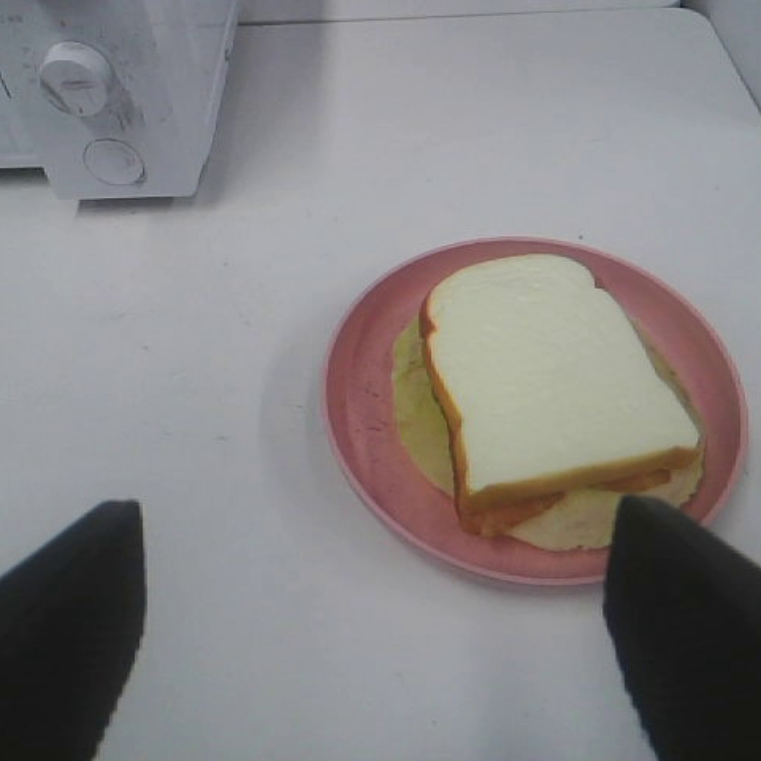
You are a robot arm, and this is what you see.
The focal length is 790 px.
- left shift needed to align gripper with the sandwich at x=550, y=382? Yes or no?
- No
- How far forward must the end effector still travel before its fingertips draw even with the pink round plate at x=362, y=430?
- Roughly 0.269 m ahead of the tips.
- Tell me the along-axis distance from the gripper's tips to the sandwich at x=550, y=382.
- Estimated 0.239 m.
